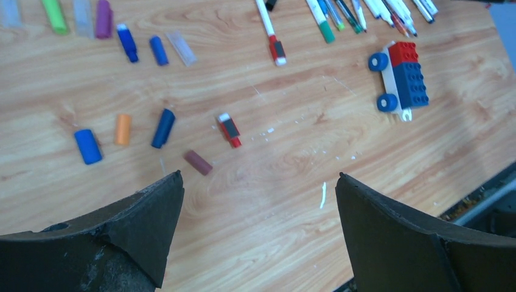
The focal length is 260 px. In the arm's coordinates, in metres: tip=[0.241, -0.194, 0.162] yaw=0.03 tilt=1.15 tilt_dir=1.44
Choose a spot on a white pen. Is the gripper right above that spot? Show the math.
White pen: at (361, 13)
Where the gripper would land: (214, 193)
Offset right in the picture ≈ 0.209 m
Offset up in the picture ≈ 0.279 m
Picture right, in the arm's axes = (cos(yaw), sin(yaw)) = (cos(0.03), sin(0.03)) = (1.000, 0.030)
Picture up, in the arm's axes = (-sin(yaw), cos(yaw)) = (-0.030, 1.000)
Move = offset right · picture right + offset up · picture up = 0.209 · (1.000, 0.030) + 0.279 · (-0.030, 1.000) = (0.201, 0.285) m
Target = tip + move = (0.241, -0.194) + (0.201, 0.285) = (0.442, 0.091) m
Length of the move = √(0.201² + 0.285²) = 0.349 m
Lined up (within 0.02 m)? 0.349 ≥ 0.02, so no
